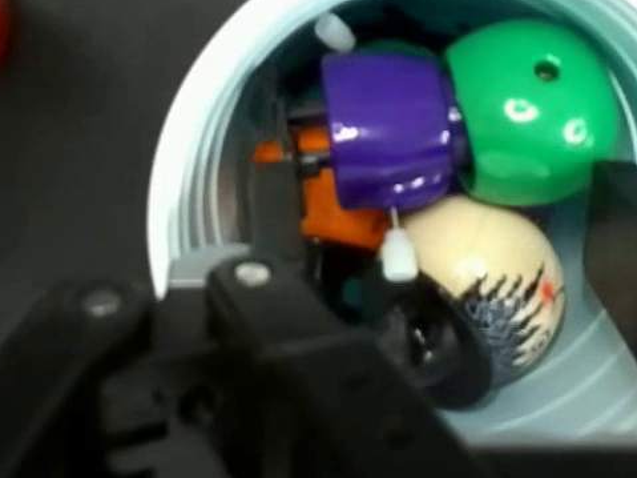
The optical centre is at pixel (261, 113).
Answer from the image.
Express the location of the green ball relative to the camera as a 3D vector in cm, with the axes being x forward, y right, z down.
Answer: [16.1, 4.5, 0.0]
